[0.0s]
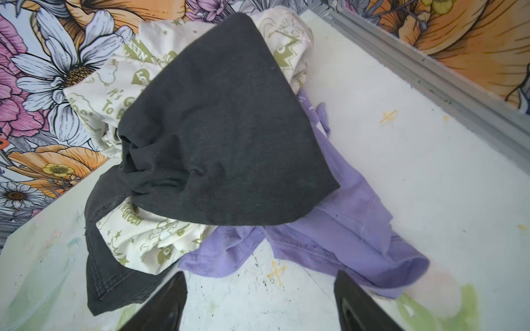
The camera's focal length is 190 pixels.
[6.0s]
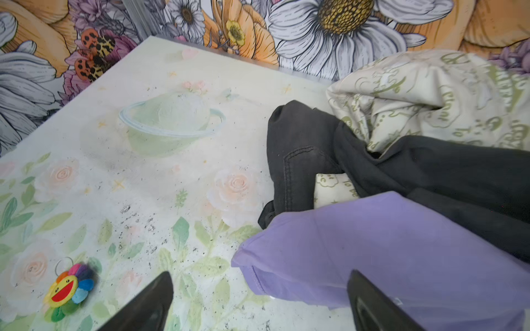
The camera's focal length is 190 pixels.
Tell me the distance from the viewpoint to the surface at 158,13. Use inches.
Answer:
23.7 inches
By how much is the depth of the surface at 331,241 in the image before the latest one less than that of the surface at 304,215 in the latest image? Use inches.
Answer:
1.2 inches
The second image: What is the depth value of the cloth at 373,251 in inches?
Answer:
7.0 inches
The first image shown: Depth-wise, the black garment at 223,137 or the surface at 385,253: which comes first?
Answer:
the surface at 385,253
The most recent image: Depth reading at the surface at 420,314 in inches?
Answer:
7.0 inches
